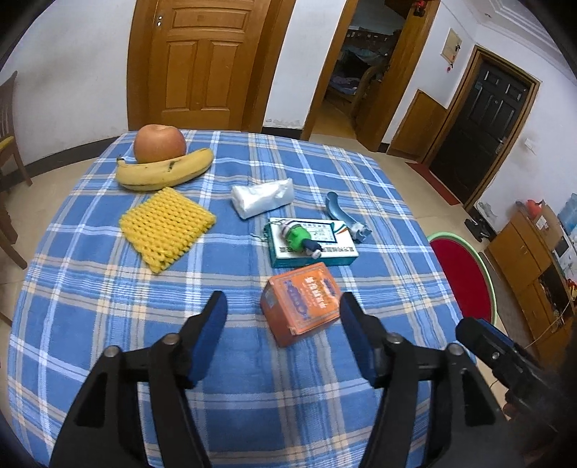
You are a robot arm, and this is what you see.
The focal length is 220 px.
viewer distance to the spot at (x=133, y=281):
0.160 metres
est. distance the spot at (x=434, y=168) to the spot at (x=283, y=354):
3.193 metres
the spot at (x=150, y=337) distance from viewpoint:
0.136 metres
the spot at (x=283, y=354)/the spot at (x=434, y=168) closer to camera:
the spot at (x=283, y=354)
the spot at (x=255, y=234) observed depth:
0.232 metres
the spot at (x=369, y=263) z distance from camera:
0.244 metres
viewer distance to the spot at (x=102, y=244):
0.171 metres
